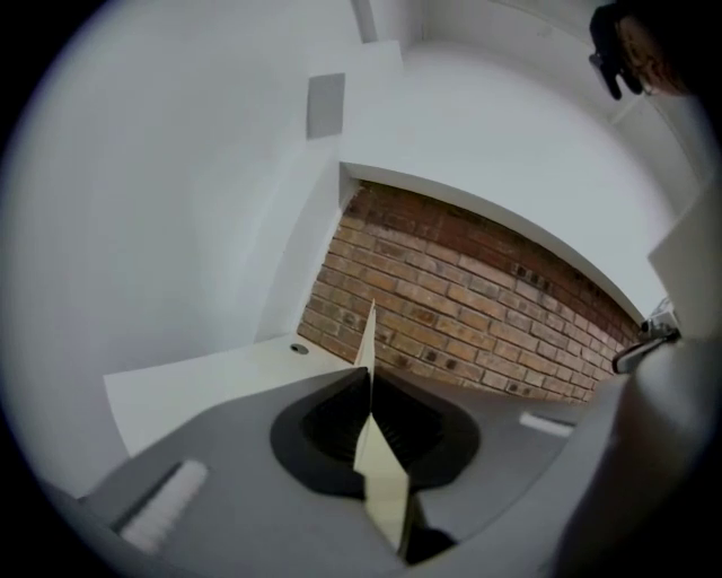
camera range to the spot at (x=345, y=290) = 63.1cm
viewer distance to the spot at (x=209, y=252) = 35.9cm
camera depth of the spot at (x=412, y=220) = 60.2cm
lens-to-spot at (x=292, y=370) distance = 42.0cm
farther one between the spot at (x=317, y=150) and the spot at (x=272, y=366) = the spot at (x=317, y=150)
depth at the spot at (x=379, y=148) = 48.5cm
